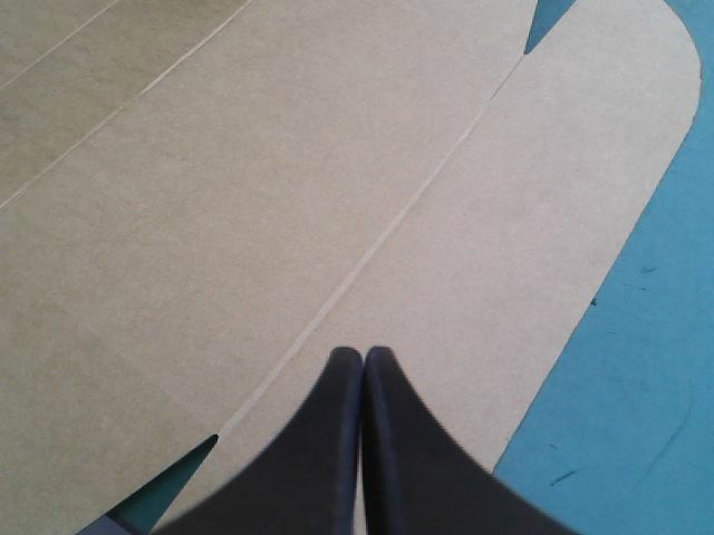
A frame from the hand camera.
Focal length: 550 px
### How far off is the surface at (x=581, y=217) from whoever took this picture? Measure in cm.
27.9

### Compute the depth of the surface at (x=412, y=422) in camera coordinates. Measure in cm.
8.7

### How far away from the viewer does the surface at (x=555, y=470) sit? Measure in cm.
22.1

